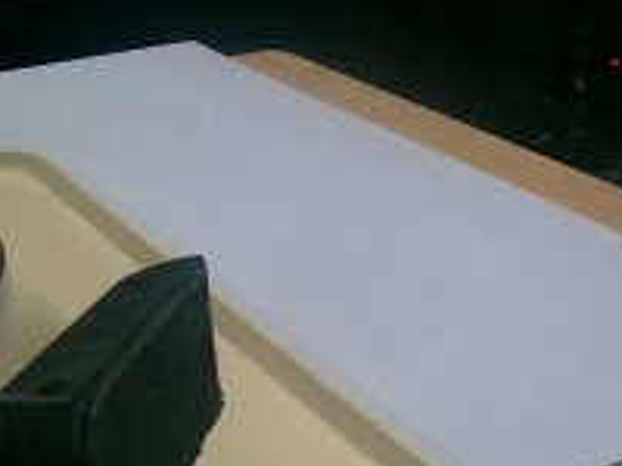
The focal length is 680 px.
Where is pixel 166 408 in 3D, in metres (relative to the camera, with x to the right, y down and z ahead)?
(-0.016, 0.020, 0.080)

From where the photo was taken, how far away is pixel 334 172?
1.493 ft

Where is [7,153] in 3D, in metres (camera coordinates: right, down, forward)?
(-0.181, -0.048, 0.441)

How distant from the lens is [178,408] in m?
0.083

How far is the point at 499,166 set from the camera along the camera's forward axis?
510 millimetres

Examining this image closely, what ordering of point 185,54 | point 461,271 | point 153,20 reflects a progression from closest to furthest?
point 461,271 → point 185,54 → point 153,20

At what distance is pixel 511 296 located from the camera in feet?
1.093

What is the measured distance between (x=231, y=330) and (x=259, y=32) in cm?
107.4

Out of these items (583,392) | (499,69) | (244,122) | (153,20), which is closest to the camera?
(583,392)

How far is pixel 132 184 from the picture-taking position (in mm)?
436

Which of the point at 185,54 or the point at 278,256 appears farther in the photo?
the point at 185,54

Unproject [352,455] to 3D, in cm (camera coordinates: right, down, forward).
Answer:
(1.6, 8.1, 24.5)

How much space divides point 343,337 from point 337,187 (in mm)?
148

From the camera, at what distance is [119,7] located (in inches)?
41.51

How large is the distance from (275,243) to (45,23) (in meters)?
0.748

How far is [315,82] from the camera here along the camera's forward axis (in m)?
0.671

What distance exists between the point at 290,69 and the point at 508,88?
1153mm

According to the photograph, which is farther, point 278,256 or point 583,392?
point 278,256

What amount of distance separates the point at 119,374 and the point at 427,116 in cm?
55.5

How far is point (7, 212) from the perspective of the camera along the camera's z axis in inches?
15.75

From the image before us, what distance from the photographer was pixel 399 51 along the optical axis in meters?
1.650

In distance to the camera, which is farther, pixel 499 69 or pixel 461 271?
pixel 499 69

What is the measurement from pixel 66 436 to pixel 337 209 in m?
0.351
